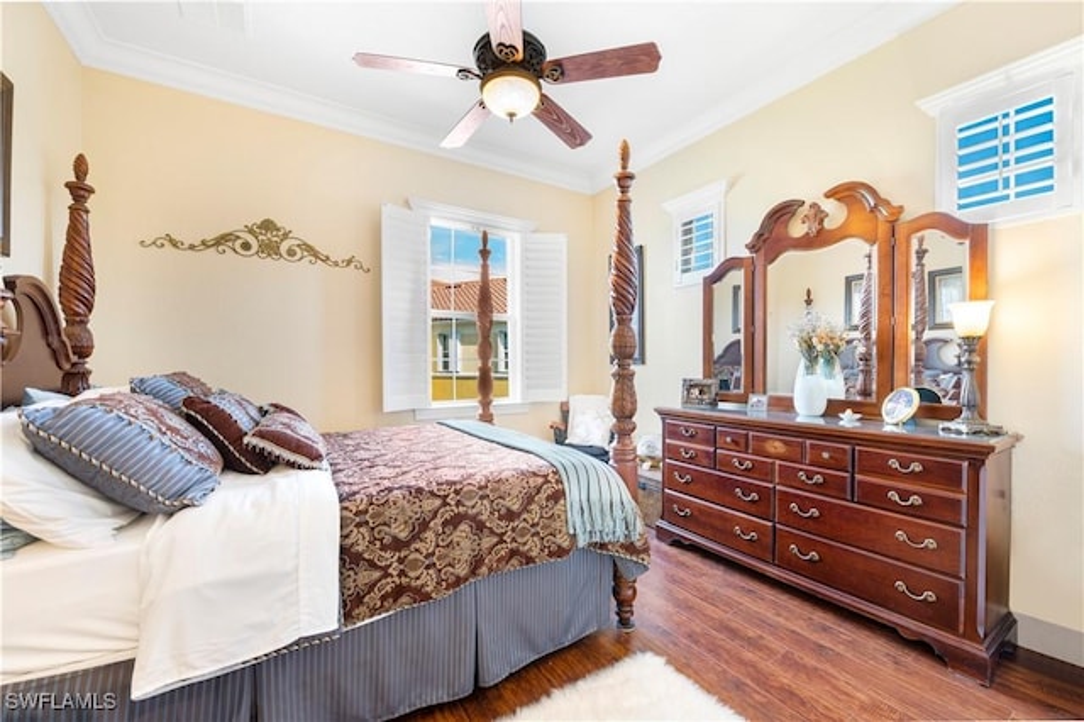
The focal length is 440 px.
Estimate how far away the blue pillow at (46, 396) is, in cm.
163.8
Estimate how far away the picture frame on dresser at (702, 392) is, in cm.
306.1
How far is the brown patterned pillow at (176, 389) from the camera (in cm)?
182.2
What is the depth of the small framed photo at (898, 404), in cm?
214.1
